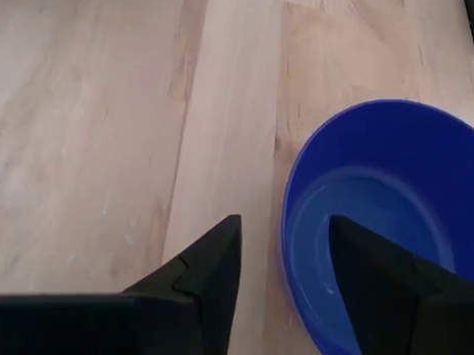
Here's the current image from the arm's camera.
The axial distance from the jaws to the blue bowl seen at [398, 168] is 0.079 meters.
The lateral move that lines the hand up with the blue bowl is 0.069 meters to the right.
